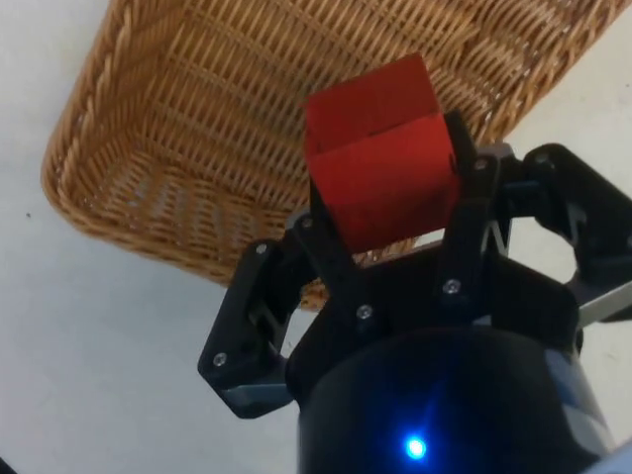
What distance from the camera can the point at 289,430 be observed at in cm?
54.4

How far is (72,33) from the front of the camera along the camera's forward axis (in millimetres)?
327

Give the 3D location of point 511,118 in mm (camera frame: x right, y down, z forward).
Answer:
(93, -56, 296)

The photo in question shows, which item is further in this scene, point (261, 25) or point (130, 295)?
point (130, 295)

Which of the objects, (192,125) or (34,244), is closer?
(192,125)

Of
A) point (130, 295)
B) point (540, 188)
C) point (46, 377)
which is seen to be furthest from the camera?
point (46, 377)

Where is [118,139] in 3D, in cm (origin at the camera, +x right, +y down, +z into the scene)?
(-10.8, -5.3, 33.8)

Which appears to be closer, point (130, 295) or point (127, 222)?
point (127, 222)

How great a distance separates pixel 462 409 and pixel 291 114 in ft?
0.84

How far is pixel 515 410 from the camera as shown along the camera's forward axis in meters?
0.10

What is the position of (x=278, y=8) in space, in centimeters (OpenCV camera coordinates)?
(-1.9, -11.4, 31.1)

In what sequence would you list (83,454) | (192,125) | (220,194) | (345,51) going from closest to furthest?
(345,51), (192,125), (220,194), (83,454)

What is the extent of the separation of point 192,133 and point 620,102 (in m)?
0.25

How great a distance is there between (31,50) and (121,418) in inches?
12.68

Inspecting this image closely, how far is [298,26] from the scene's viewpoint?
1.034 ft

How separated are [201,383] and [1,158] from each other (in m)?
0.23

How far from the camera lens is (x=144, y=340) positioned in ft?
1.54

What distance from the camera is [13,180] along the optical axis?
38.1 cm

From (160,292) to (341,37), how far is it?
22.5cm

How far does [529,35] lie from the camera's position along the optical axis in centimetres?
29.2

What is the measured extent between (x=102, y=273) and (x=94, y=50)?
0.20m

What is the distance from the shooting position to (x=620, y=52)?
0.34m

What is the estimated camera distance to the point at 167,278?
433 mm
